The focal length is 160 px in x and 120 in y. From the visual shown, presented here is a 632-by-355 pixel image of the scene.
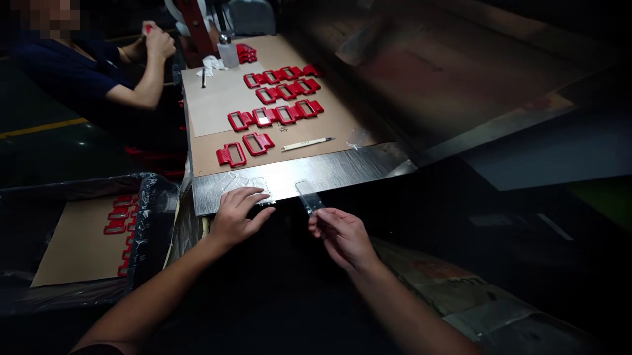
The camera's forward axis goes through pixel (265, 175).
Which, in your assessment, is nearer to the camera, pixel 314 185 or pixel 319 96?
pixel 314 185

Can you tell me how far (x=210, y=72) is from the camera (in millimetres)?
586

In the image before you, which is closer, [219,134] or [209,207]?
[209,207]

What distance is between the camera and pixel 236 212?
0.258m

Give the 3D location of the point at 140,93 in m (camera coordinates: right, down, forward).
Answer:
(-0.395, -0.346, 0.492)

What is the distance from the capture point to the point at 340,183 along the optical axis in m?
0.364

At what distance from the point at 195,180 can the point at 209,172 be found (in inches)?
1.70

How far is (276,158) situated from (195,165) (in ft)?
0.713

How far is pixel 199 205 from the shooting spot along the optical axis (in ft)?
1.209

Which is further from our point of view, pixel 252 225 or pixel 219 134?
pixel 219 134

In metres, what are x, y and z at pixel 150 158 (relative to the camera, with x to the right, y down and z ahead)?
(-0.713, -0.149, 0.969)

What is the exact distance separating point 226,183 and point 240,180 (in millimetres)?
36

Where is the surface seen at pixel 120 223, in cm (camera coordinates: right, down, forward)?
(-67.2, 29.2, 72.4)

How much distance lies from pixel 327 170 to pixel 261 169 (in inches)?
6.40

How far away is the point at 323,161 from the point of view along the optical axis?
1.298 feet

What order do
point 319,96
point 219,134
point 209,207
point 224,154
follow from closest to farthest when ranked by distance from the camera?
point 209,207 → point 224,154 → point 219,134 → point 319,96

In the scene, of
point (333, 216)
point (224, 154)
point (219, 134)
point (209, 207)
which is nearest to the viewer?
point (333, 216)

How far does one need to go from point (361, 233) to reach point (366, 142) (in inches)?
12.14

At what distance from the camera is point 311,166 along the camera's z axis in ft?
1.281

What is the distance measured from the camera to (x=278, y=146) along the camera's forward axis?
1.389ft

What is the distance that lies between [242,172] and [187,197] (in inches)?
7.77

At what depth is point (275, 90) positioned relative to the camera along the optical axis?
1.690 feet

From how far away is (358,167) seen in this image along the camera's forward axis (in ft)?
1.246
